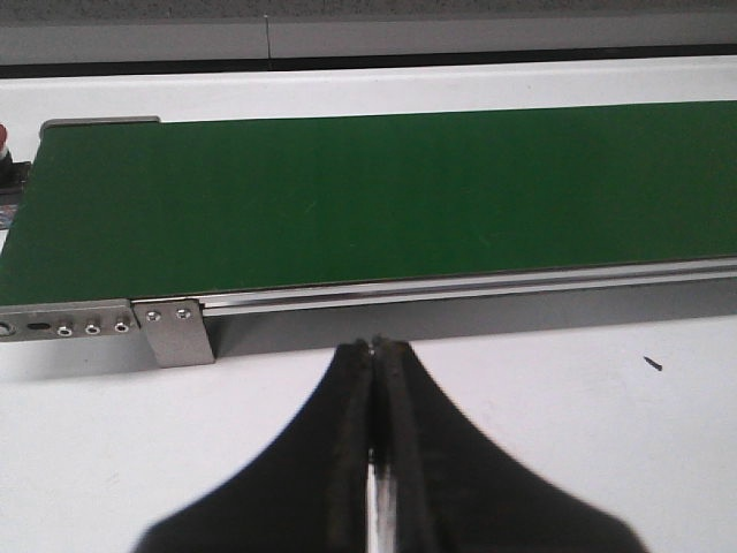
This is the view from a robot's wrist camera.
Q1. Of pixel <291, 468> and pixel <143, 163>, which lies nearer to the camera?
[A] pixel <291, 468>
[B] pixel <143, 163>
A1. A

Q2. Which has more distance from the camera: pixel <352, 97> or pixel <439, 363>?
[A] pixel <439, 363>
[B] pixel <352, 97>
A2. B

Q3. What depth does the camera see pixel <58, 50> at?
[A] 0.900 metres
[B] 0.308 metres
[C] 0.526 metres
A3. C

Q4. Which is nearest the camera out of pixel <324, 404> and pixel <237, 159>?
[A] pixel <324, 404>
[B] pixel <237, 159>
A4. A

